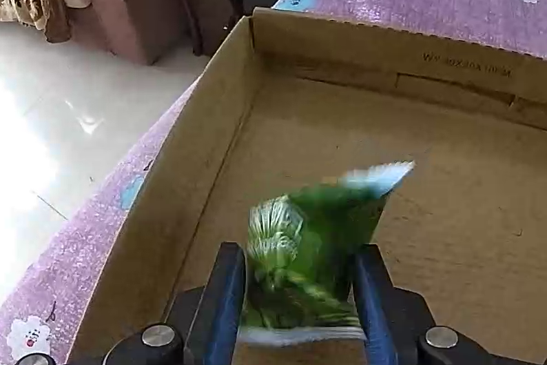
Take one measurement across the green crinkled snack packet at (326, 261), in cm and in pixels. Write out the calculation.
True size: about 3.8 cm
Edges: (324, 327), (330, 180)
Size in the image = sqrt((330 - 324)^2 + (327 - 180)^2) = 147 px
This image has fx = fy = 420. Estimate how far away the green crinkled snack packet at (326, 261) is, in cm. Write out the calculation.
Distance from the camera = focal length * true size / size in the image = 420 * 3.8 / 147 = 10.9 cm
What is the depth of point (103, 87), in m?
1.34
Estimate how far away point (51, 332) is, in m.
0.14
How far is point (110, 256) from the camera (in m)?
0.12
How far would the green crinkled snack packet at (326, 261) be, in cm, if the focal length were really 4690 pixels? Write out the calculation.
Distance from the camera = focal length * true size / size in the image = 4690 * 3.8 / 147 = 121.2 cm
